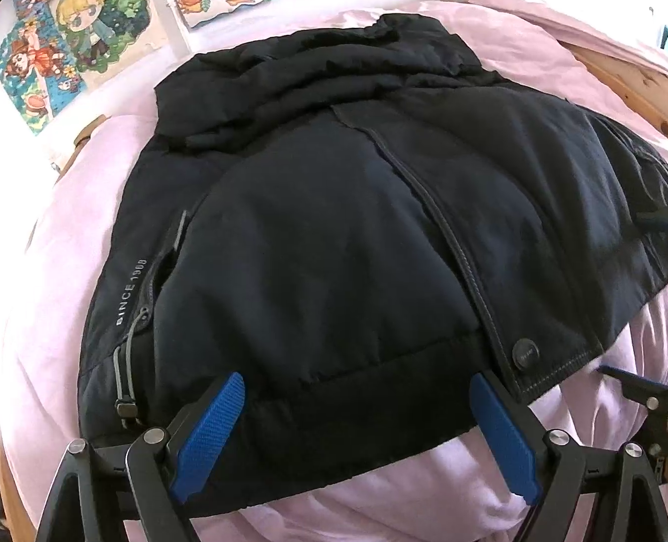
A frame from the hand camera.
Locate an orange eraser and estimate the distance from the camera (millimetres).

I'd need a view that shows the orange eraser, and this one doesn't.

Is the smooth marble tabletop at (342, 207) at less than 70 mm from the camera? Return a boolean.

I don't see the smooth marble tabletop anywhere in the frame.

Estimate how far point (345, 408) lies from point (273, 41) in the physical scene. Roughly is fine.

Approximately 452 mm.

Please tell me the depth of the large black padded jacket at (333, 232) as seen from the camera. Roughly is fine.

Its depth is about 131 mm.

